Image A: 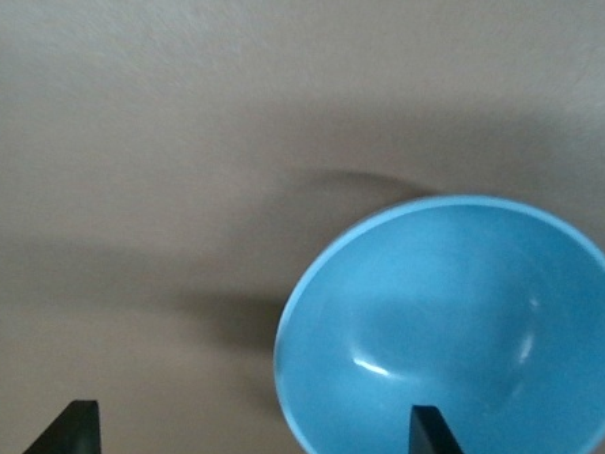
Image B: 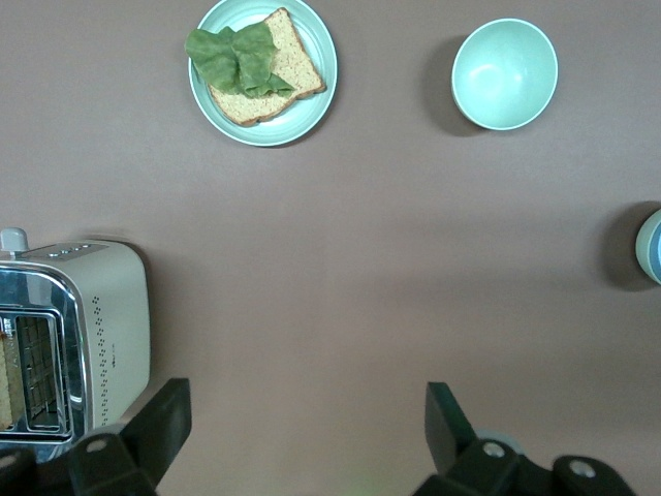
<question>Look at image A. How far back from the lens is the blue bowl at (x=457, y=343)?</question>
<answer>25.5 cm</answer>
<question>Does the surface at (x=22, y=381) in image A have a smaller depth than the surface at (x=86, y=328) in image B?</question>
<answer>yes</answer>
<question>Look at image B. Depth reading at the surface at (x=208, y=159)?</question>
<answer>58.0 cm</answer>
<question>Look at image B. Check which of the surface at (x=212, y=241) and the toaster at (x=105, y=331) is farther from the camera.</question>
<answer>the surface at (x=212, y=241)</answer>
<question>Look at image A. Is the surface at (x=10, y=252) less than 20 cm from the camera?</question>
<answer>no</answer>
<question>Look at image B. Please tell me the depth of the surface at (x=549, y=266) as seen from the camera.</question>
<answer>60.8 cm</answer>
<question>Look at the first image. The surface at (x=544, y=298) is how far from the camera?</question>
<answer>23.5 cm</answer>
